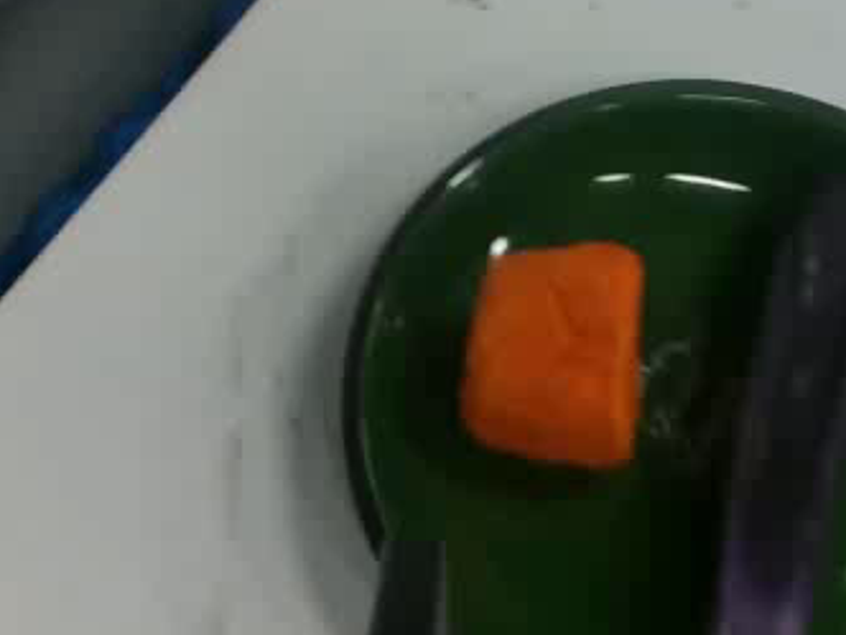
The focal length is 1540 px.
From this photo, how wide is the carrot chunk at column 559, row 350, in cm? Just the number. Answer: 5.0
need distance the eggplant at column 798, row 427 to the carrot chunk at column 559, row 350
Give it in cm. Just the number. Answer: 7.2
